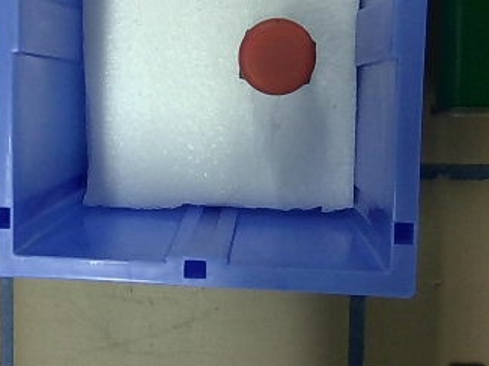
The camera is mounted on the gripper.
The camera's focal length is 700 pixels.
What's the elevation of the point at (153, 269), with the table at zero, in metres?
about 0.137 m
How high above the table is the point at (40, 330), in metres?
about 0.000 m
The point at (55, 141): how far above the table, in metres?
about 0.078 m
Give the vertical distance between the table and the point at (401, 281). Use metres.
about 0.138 m
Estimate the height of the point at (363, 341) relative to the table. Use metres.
about 0.000 m
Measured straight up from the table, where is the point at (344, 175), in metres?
about 0.032 m
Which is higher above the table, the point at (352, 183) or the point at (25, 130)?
the point at (25, 130)
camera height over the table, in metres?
about 0.461 m
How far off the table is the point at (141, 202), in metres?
about 0.032 m
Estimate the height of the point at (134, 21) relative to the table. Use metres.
about 0.032 m
